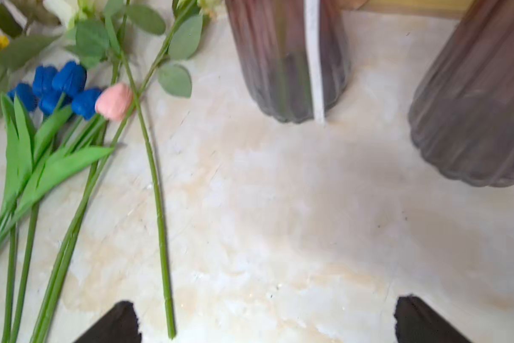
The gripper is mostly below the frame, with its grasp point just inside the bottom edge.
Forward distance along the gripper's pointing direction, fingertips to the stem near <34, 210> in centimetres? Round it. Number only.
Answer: 22
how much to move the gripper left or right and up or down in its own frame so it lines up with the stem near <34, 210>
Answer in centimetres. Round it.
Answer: 28 to the left, 12 down
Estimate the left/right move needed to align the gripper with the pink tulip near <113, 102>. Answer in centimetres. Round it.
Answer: 18 to the left
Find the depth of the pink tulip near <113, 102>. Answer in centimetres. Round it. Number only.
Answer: 34
